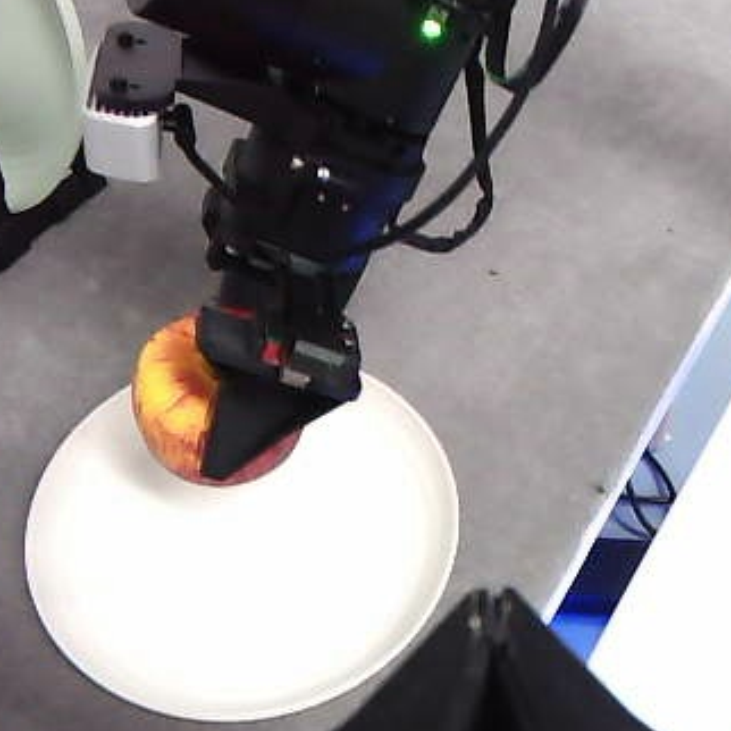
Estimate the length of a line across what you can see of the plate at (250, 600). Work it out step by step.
Actual span: about 20.2 cm
Opposite edges: (26, 564), (456, 540)
Span in the image = sqrt((456 - 26)^2 + (564 - 540)^2) = 431 px
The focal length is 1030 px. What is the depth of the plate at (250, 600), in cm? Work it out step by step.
Distance = focal length * actual span / span in the image = 1030 * 20.2 / 431 = 48.3 cm
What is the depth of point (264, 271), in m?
0.40
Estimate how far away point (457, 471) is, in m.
0.55
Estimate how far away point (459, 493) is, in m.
0.54
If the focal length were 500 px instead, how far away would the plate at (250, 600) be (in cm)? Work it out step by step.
Distance = focal length * actual span / span in the image = 500 * 20.2 / 431 = 23.4 cm
